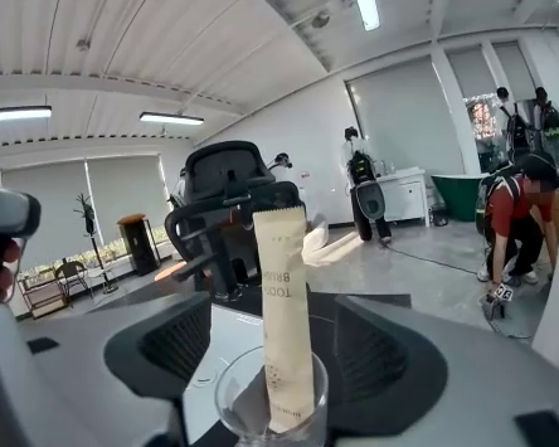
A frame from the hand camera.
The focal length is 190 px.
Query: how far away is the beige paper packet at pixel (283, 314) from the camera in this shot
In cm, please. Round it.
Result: That's 13 centimetres.
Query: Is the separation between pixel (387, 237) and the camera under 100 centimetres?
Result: No
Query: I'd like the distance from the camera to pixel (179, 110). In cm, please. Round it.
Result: 291 centimetres from the camera.
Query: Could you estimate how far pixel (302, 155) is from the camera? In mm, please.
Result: Roughly 3454 millimetres from the viewpoint.
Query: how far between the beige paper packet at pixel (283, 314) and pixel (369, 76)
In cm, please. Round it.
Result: Just about 385 centimetres.
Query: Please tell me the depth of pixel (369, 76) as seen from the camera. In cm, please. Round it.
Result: Its depth is about 254 centimetres.
